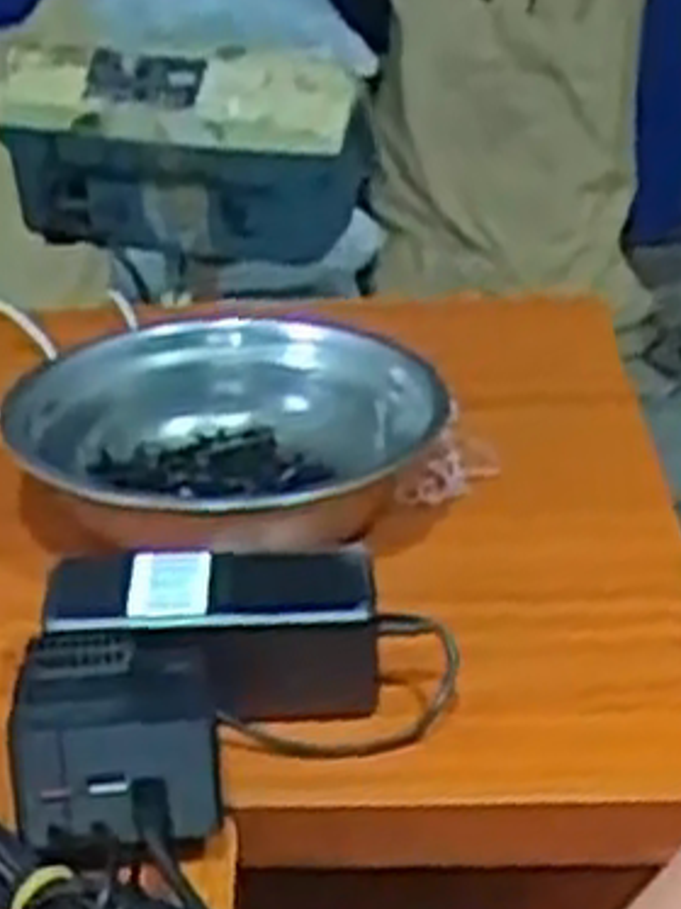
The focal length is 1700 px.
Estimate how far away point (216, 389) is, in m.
0.784
